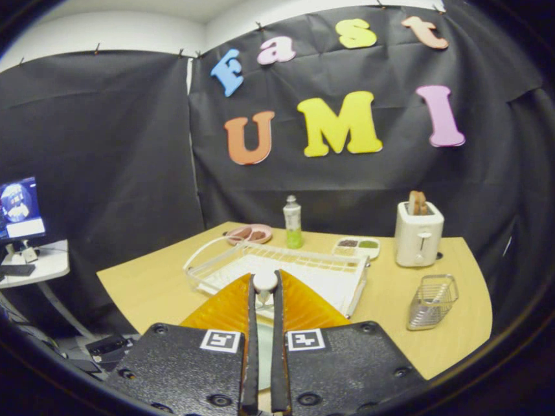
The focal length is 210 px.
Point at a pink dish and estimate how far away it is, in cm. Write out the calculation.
Location: (248, 234)
Edge pixels: (223, 235), (272, 233)
Size in pixels = √((272 − 223)² + (235 − 233)²) = 49 px
Real size ≈ 20.3 cm
Distance = focal length × real size ÷ size in pixels = 210 × 20.3 ÷ 49 = 87.0 cm
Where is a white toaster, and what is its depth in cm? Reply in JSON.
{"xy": [418, 233], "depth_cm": 43.5}
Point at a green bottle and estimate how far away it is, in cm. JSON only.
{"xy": [292, 222], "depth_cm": 72.3}
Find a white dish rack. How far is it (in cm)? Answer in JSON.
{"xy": [300, 268], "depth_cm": 54.2}
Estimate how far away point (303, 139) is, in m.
0.925
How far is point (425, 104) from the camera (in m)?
0.613
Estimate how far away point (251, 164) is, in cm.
107.7
